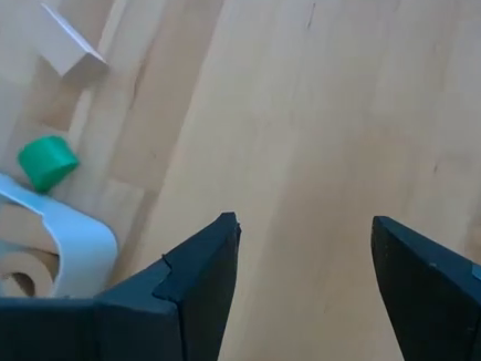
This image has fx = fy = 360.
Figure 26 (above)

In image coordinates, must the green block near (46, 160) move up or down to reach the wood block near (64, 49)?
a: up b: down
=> a: up
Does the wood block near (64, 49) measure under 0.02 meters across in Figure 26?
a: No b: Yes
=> a: No
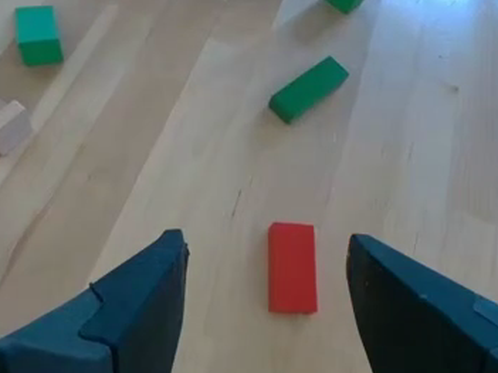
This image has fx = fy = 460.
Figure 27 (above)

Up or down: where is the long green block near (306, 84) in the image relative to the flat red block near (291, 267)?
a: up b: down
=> a: up
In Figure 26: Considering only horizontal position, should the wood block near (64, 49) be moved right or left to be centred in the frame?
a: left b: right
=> b: right
